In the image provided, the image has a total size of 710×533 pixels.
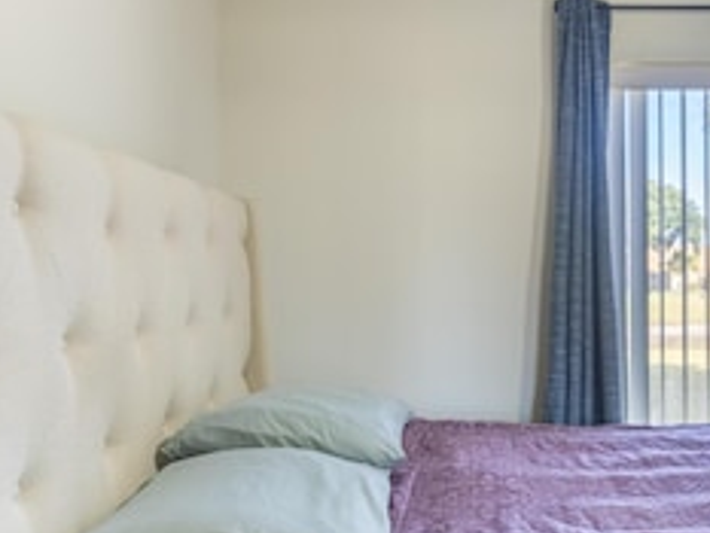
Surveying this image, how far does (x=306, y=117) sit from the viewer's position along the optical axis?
291 centimetres

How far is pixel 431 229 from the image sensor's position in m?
2.87

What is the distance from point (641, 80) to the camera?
280 cm

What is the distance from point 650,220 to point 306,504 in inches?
80.1

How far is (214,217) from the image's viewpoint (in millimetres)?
2096

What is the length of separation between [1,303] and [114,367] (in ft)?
1.21

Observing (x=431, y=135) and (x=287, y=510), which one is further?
(x=431, y=135)

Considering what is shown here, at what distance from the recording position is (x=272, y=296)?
9.59 ft

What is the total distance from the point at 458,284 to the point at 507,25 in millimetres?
898

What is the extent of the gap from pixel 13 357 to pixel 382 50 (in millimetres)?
2068

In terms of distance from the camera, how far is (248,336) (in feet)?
7.72

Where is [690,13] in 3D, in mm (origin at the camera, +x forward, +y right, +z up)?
(2798, 1165, 869)

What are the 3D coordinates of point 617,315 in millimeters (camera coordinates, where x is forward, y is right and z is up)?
(2703, 883, -163)

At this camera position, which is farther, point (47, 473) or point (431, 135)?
point (431, 135)

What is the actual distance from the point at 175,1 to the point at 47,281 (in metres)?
1.48

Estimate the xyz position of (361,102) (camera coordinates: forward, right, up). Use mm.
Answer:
(2898, 41, 556)

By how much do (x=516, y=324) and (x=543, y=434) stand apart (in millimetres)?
668

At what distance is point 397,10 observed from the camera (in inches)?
113

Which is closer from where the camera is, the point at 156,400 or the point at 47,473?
the point at 47,473

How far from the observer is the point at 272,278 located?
9.59 ft

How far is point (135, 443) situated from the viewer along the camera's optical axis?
1488 millimetres

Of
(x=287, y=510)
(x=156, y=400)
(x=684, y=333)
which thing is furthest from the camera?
(x=684, y=333)

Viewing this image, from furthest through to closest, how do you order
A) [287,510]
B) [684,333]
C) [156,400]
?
[684,333], [156,400], [287,510]
